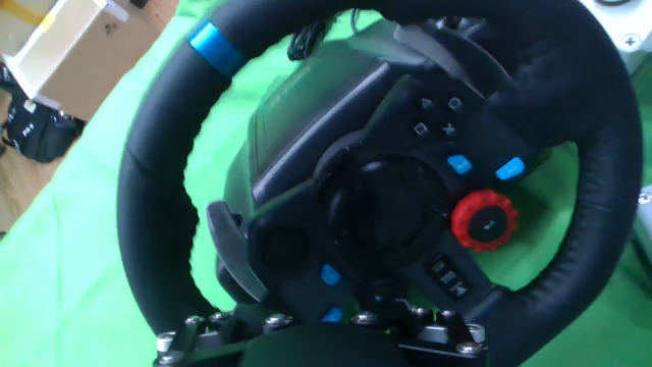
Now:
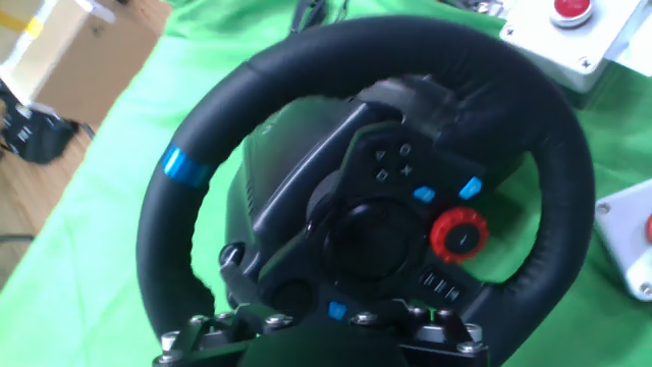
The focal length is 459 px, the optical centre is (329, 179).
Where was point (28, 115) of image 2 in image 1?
[32, 110]
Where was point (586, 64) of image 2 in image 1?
[630, 42]
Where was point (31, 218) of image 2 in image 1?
hidden
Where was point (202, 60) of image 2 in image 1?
hidden
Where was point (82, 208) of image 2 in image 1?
[72, 186]
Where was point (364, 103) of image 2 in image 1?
[386, 63]
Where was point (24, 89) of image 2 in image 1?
[32, 82]
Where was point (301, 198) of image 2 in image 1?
[309, 163]
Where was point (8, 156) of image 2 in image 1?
[9, 151]
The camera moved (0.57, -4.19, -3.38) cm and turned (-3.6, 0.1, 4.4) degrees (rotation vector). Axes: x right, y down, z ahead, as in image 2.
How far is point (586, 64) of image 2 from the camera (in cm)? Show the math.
Same point in image 1: (630, 42)
Lens distortion: small
Without the rotation = (630, 42) rotated by (3.6, -0.1, -4.4) degrees = (623, -13)
Shift in y = -13 - 64 = -77 px
Pixels from centre = -13 - 179 = -192 px
Depth = (focal length · move down - pixels from centre · move ahead) / shift = (459 · (-4.19) - (-192) · (-3.38)) / (-77) = (-1923.21 - 648.96) / (-77) = -2572.17 / (-77) = 33.4 cm
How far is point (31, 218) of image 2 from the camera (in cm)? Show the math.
Same point in image 1: hidden, so can't triangulate
Depth ≈ 198.3 cm
